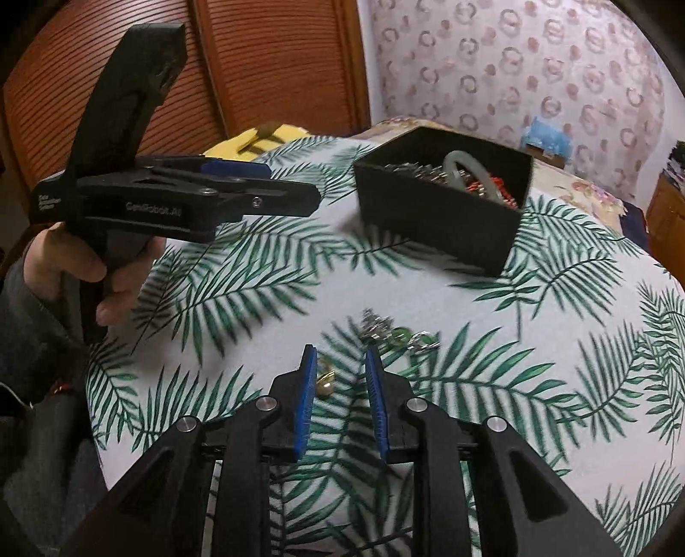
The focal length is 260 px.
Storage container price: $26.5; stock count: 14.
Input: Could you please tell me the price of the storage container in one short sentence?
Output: The storage container costs $26.5.
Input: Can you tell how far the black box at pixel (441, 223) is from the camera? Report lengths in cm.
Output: 17.1 centimetres
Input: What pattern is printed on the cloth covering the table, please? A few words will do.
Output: Green palm-like leaves
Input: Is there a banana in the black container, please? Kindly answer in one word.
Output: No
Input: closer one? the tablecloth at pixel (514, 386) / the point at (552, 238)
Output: The tablecloth at pixel (514, 386)
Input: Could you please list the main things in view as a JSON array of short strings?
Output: ["black box", "jewelry", "tablecloth", "hand-held gripper", "person's hand", "curtain", "yellow object", "wooden furniture"]
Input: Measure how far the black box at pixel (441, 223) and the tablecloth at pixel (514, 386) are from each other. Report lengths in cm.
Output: 11.6 centimetres
